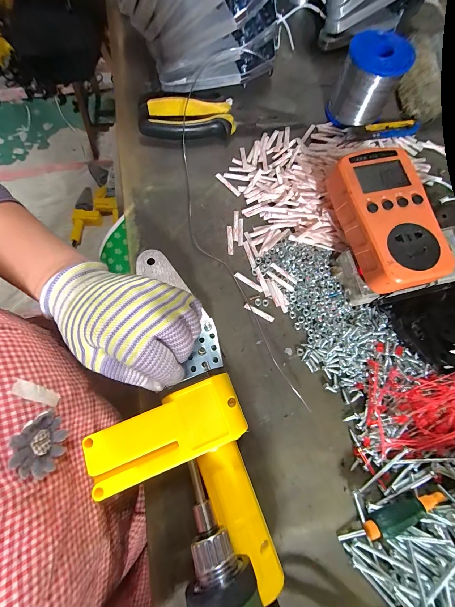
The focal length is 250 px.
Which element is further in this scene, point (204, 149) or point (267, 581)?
point (204, 149)

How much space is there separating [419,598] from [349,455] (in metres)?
0.10

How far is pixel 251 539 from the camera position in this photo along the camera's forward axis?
173 mm

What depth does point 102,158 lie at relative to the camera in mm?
1155

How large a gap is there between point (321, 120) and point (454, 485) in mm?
398

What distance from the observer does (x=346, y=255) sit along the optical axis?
24.4 cm

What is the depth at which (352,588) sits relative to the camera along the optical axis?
206 millimetres

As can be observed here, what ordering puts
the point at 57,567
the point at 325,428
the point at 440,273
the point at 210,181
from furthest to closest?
the point at 210,181 > the point at 325,428 > the point at 440,273 > the point at 57,567

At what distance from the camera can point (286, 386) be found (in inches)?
9.55

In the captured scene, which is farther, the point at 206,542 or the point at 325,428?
the point at 325,428

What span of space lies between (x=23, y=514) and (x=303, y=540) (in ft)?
0.68

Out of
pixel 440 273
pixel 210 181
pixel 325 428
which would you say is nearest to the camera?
pixel 440 273

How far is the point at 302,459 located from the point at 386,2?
527 mm

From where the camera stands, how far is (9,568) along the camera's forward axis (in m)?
0.13

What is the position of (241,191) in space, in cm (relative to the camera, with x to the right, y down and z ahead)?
(1.5, -12.6, 28.7)

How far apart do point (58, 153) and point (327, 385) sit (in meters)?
1.49

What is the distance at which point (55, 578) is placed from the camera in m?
0.14

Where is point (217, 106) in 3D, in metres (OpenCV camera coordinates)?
(-0.011, -0.223, 0.288)

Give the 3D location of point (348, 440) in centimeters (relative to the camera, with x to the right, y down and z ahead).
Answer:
(11.1, 12.5, 23.3)

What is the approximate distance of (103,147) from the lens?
1.13 m

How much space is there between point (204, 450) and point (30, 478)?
0.335 feet

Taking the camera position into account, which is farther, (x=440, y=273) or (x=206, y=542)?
(x=440, y=273)

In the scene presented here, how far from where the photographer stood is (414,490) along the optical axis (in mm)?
214
